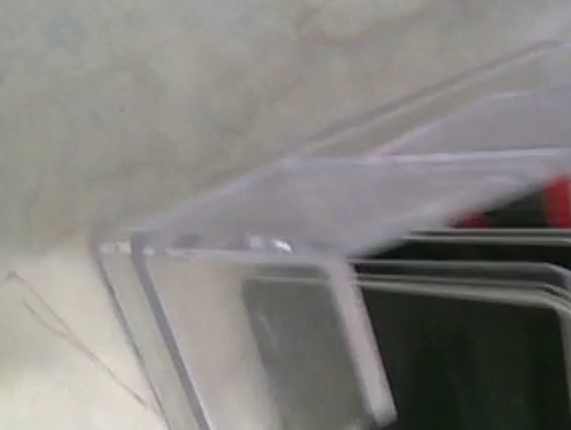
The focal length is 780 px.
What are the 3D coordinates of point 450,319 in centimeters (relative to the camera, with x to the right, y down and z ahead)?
(2.0, 1.2, 9.2)

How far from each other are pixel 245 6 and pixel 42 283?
0.054 m

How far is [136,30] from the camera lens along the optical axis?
0.122 metres

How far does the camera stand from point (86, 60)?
0.390ft

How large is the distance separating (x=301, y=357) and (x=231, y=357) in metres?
0.013

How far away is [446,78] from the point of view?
0.483 ft

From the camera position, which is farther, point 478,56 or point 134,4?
point 478,56

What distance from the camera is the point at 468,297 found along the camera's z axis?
3.57 inches

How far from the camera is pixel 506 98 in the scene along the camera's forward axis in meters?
0.150

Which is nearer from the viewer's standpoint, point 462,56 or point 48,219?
point 48,219

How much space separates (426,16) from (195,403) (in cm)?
7.9

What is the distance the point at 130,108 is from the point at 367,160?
0.133 ft

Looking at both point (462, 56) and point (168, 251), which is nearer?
point (168, 251)

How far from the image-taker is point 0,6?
11.3 centimetres

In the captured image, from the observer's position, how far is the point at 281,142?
134 millimetres

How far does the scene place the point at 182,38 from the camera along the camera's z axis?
0.125m

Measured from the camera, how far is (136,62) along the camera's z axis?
0.401 ft

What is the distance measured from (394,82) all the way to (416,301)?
5.9cm

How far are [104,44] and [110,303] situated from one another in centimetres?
3.9

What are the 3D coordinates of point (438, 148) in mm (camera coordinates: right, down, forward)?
(26, -11, 134)

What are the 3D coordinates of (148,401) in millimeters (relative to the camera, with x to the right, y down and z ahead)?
(-23, 32, 130)
